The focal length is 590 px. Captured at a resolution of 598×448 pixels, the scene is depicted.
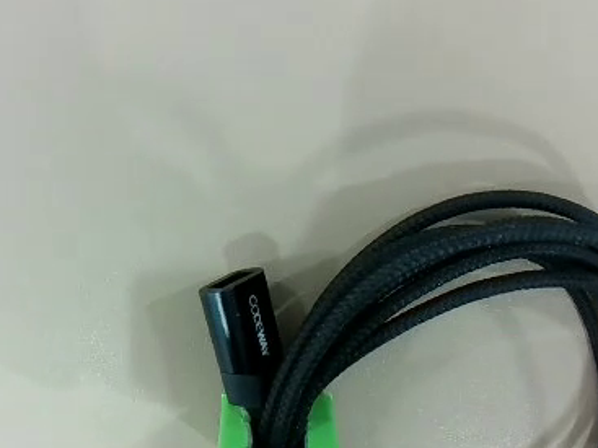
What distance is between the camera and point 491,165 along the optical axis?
144mm

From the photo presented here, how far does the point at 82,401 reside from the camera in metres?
0.150

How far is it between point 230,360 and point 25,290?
0.058 metres

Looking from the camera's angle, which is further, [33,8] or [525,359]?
[525,359]

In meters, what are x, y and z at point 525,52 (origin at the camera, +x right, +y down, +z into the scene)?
(0.057, -0.044, 0.139)

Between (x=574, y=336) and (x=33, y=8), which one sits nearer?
(x=33, y=8)

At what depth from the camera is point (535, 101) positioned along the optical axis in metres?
0.141

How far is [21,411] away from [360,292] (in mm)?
101

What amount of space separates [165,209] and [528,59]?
98mm

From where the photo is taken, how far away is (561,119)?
143 mm

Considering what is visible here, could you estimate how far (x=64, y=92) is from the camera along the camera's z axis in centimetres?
13.3

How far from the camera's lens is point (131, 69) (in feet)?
0.437

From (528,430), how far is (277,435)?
0.080 m

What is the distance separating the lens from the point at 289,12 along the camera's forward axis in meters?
0.133

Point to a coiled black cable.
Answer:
[505, 359]

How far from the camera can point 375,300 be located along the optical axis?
13.6cm

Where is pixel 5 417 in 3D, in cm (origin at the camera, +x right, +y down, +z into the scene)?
(-8.4, 5.5, 14.9)

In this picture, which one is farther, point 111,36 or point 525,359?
point 525,359
